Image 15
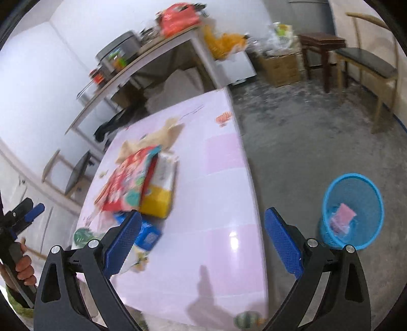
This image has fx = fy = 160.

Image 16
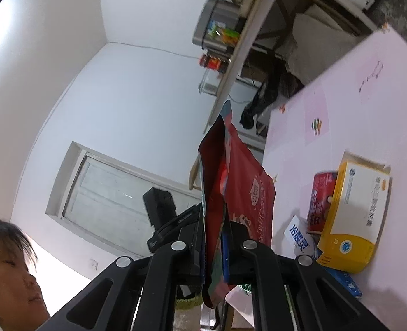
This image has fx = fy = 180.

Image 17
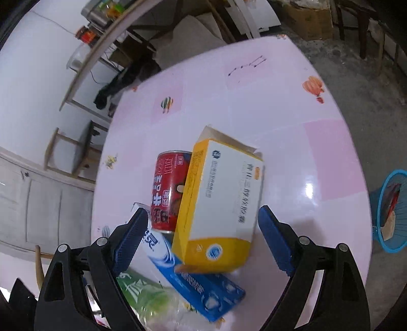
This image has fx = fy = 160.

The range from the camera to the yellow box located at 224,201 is 0.134 metres.
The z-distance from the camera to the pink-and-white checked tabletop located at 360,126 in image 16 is 0.213 metres.
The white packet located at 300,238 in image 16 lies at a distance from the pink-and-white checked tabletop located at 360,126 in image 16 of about 0.219 metres.
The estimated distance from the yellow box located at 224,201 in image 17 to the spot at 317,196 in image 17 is 0.105 metres.
